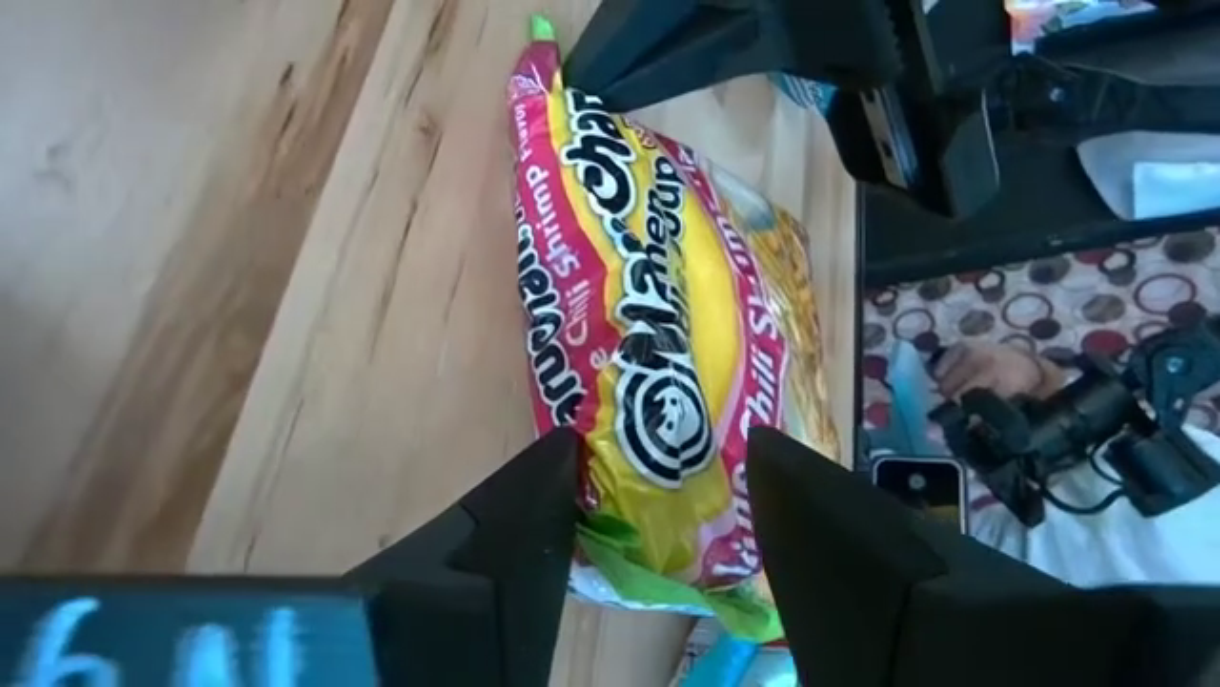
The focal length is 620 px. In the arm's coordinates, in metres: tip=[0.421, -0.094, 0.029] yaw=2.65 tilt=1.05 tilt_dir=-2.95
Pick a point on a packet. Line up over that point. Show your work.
Packet: at (658, 363)
Going straight down, the gripper lands at: (671, 456)
Error right in the image ≈ -0.001 m
Error up in the image ≈ 0.017 m
Image right, in the arm's axes = (cos(yaw), sin(yaw)) = (cos(2.65), sin(2.65)) = (-0.882, 0.472)
Image up, in the arm's axes = (-sin(yaw), cos(yaw)) = (-0.472, -0.882)
Move = error right × image right + error up × image up = -0.001 × (-0.882, 0.472) + 0.017 × (-0.472, -0.882) = (-0.007, -0.015) m
Goal = tip + move = (0.421, -0.094) + (-0.007, -0.015) = (0.414, -0.109) m
Distance to move = √((-0.007)² + (-0.015)²) = 0.017 m
Lined up already (within 0.02 m)? 0.017 < 0.02, so yes
